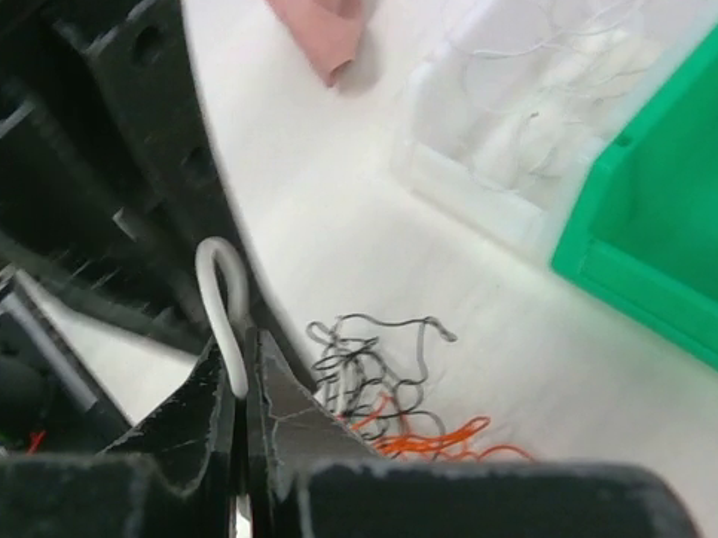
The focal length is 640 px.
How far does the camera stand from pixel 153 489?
0.036 meters

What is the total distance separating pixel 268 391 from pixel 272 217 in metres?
0.390

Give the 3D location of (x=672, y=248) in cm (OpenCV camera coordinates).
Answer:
(16.6, -1.1, 37.9)

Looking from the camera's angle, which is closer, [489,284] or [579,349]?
[579,349]

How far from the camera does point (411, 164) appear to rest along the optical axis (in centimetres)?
41.6

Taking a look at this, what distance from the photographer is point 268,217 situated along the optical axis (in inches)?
19.06

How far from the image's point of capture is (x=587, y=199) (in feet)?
1.110

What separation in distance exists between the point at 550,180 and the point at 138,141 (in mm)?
340

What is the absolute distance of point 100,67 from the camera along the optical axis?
0.101 meters

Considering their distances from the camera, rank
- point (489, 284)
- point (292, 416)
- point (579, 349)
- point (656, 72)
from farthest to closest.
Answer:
point (489, 284), point (579, 349), point (656, 72), point (292, 416)

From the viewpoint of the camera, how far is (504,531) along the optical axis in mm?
33

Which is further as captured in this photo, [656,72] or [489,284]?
[489,284]

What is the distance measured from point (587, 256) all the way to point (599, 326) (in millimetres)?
48

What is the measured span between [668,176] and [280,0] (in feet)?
1.034

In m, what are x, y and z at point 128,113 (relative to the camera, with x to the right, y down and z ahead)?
(-0.042, -0.028, 0.112)

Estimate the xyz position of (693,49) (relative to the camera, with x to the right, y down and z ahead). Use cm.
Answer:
(15.9, -10.6, 34.1)

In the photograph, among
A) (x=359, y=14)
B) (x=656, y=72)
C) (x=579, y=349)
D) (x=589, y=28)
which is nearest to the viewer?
(x=656, y=72)

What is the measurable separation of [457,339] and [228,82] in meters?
0.317

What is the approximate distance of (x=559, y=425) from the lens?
360mm

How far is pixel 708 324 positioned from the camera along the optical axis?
32.1 centimetres

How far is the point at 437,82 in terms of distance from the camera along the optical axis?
397 millimetres

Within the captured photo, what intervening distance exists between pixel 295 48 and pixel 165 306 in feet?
1.492
